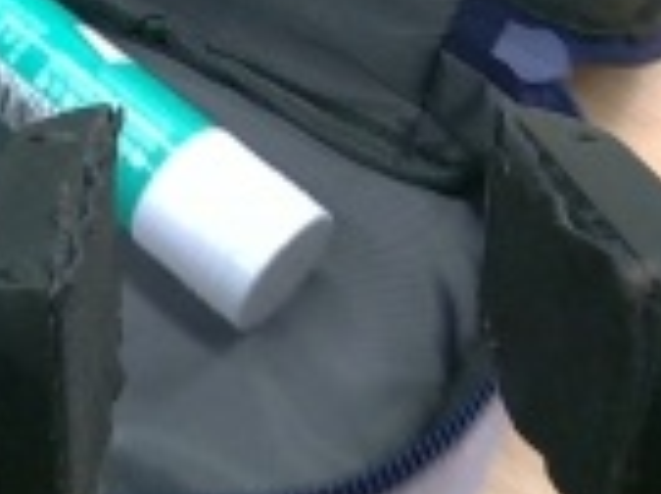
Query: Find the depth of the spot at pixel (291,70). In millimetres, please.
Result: 220 millimetres
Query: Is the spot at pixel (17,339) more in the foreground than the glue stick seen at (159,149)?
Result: yes
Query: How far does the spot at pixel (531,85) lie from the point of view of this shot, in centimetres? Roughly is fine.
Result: 19 centimetres
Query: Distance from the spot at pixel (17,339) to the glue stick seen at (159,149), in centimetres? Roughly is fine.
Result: 11 centimetres
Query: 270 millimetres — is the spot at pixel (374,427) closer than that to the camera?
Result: yes
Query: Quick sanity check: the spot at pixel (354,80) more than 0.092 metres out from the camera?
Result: yes
